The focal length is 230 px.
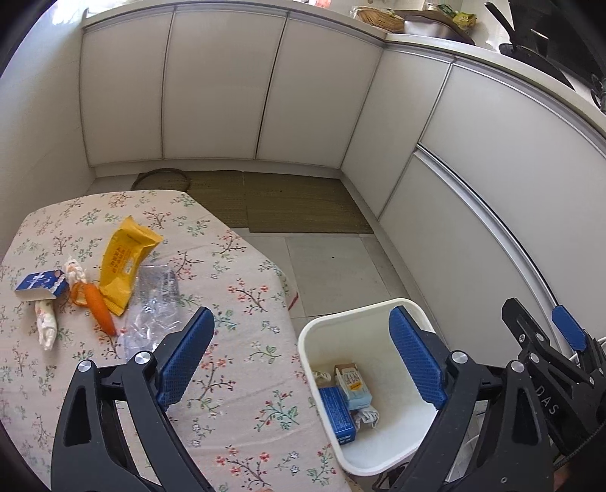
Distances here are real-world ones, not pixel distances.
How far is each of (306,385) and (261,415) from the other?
6.2 centimetres

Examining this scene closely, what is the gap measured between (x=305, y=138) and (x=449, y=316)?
2.781 feet

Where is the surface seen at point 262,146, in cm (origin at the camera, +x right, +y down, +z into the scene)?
(-16.8, -42.1, 89.6)

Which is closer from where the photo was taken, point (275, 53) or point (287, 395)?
point (287, 395)

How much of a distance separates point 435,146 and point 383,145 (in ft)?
0.811

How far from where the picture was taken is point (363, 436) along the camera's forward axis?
1.147 feet

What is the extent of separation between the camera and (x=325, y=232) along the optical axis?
0.843 m

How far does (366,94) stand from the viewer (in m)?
0.801

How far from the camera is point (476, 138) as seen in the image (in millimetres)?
405

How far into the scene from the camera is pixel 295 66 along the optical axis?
667 millimetres

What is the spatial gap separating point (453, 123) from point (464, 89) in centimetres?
11.2

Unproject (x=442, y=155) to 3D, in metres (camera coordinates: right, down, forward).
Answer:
(0.381, -0.250, 0.517)

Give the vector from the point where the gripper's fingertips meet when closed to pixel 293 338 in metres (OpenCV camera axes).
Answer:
(-0.011, 0.080, 0.147)

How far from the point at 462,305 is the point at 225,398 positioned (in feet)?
1.821

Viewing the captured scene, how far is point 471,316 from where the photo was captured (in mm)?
443

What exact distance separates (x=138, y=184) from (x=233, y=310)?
85.8 centimetres

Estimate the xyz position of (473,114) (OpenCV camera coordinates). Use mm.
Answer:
(425, -334, 393)

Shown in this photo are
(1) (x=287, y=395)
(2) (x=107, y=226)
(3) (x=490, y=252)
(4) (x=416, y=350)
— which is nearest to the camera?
(4) (x=416, y=350)

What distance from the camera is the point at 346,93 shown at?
0.788 m

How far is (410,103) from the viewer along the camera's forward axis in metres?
0.595

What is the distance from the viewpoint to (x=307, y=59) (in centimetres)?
65.4

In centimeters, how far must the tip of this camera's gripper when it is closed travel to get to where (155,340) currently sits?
17.8

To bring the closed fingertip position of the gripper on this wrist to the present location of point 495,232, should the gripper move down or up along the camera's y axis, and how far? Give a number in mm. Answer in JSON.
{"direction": "up", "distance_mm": 69}

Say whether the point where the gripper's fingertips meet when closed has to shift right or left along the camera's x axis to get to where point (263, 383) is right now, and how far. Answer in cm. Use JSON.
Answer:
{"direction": "left", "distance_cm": 4.3}

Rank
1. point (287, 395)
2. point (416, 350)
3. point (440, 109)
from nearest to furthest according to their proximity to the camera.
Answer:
point (416, 350) < point (287, 395) < point (440, 109)

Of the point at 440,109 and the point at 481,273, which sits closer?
the point at 481,273

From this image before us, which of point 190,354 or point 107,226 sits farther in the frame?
point 107,226
